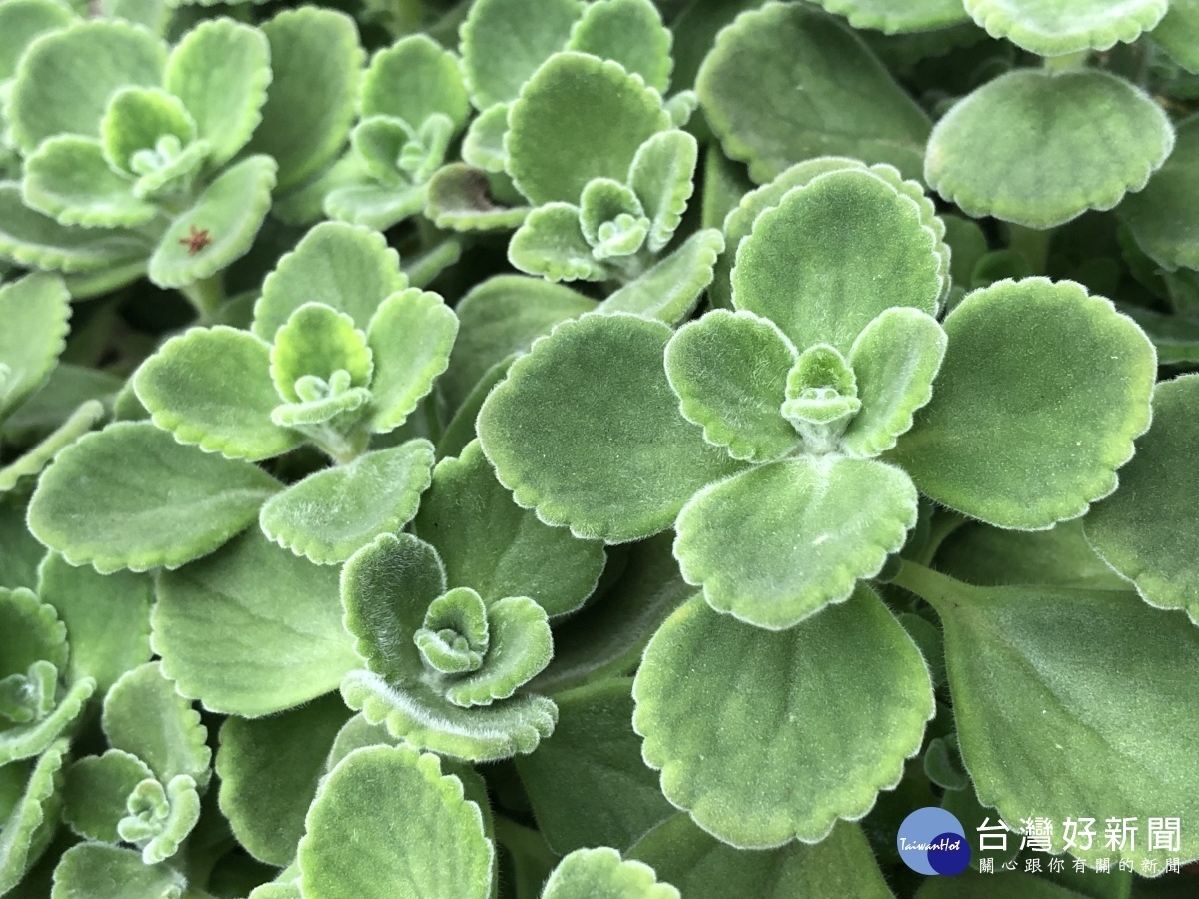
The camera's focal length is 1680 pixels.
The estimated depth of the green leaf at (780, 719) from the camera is 9 inches.
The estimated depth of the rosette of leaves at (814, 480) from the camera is 10 inches.
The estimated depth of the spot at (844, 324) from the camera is 10 inches.
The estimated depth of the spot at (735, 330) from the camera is 10 inches.
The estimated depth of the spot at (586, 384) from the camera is 10 inches.
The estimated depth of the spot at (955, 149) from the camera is 11 inches.
